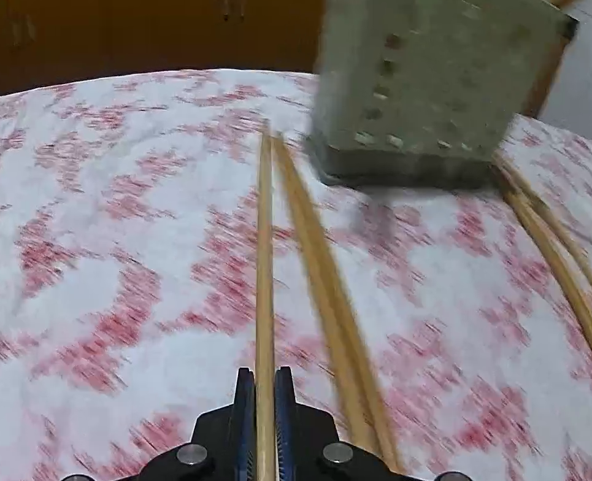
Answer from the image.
**Estimate how far the point at (275, 80) lies from the point at (348, 408) in the physical scene.
(A) 50 cm
(B) 17 cm
(C) 29 cm
(D) 10 cm**
(C) 29 cm

**Any idea how far the point at (199, 366) is from the point at (283, 290)?
(A) 11 cm
(B) 16 cm
(C) 7 cm
(D) 5 cm**
(D) 5 cm

**Please estimate how far the point at (253, 88) lies from the point at (211, 284).
(A) 21 cm
(B) 43 cm
(C) 11 cm
(D) 5 cm**
(A) 21 cm

